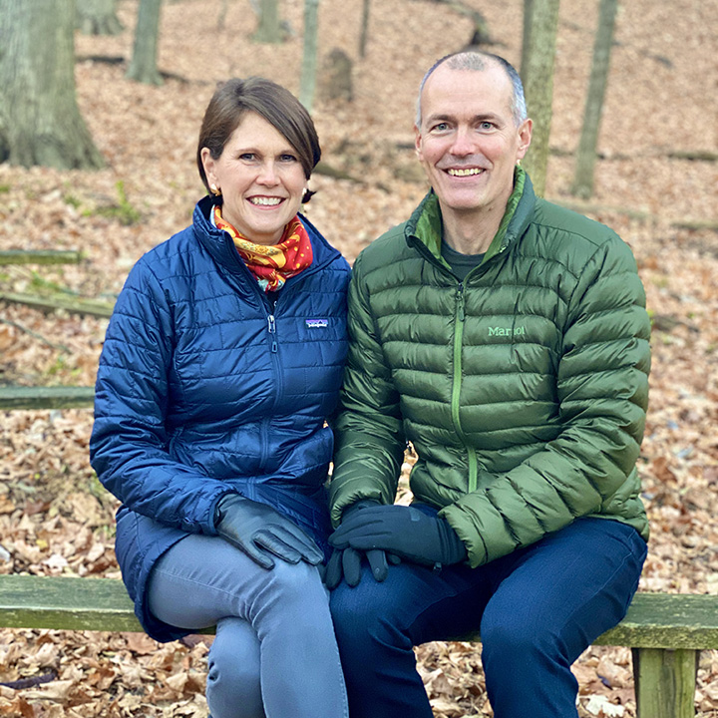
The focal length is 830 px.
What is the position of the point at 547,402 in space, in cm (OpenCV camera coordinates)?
(62, 14, 275)

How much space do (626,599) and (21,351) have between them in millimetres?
4553

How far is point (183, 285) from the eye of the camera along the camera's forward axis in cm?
278

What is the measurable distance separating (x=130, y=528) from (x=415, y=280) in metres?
1.27

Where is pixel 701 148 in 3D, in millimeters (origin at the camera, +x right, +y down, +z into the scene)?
(6889, -4242, 16766)

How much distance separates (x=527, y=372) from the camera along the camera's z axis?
2732 millimetres

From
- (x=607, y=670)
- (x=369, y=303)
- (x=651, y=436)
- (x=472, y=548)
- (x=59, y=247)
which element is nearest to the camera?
(x=472, y=548)

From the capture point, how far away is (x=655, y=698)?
272cm

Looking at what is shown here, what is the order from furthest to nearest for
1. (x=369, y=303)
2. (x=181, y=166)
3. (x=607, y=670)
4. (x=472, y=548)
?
(x=181, y=166), (x=607, y=670), (x=369, y=303), (x=472, y=548)

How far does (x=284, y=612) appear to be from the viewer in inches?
93.0

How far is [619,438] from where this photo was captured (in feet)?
8.43

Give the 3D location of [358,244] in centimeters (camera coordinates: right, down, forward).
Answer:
(-1, -122, 891)

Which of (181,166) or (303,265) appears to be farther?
(181,166)

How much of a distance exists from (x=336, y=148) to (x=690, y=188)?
19.9 ft

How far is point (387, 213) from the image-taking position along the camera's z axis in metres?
10.4

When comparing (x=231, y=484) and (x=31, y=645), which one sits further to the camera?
(x=31, y=645)

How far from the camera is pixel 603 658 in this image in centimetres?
367

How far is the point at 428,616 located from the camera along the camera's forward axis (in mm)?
2549

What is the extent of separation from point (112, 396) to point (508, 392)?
1276 millimetres

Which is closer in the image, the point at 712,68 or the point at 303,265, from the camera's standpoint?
the point at 303,265

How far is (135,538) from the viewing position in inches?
105

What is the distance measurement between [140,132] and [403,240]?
10.8 m

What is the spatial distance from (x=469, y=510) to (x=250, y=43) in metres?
21.0
